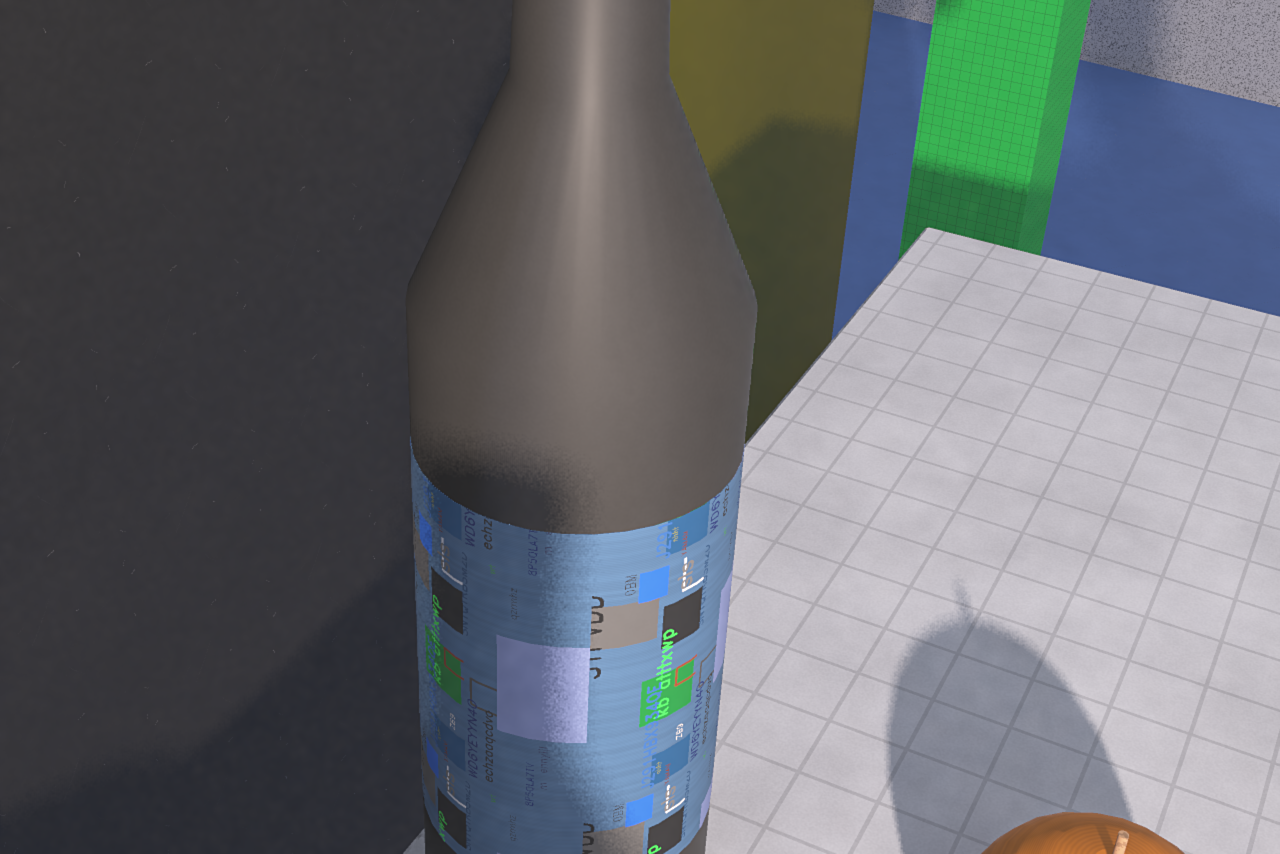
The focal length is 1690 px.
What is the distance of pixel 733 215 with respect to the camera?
1766 millimetres

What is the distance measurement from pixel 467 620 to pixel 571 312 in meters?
0.084

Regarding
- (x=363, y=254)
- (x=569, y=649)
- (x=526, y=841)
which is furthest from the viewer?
(x=363, y=254)

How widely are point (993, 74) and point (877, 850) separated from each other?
3.608 ft

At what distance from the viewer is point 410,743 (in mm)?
938

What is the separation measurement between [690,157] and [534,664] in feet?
0.385

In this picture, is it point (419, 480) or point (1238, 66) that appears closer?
point (419, 480)

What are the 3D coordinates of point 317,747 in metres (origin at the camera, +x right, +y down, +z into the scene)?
(-0.160, 0.159, 0.842)

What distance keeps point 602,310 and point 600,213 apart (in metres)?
0.019

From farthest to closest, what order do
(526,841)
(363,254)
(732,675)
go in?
(363,254) > (732,675) > (526,841)

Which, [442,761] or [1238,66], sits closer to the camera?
[442,761]

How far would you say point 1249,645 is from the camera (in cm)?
56.8

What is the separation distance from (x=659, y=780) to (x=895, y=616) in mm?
187

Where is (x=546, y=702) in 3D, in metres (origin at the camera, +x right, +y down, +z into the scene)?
(-0.021, 0.062, 0.382)

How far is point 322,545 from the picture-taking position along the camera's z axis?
2.590 ft

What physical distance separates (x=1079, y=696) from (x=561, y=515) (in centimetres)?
25.6

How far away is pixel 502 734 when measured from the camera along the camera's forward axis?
1.281 feet

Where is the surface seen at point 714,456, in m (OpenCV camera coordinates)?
(0.016, 0.006, 0.361)

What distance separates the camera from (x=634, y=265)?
33.3 cm

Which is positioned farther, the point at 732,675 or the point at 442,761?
the point at 732,675

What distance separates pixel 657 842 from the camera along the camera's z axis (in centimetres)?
41.7

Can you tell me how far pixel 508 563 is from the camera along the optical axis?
362 millimetres

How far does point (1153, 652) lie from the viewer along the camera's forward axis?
563 millimetres
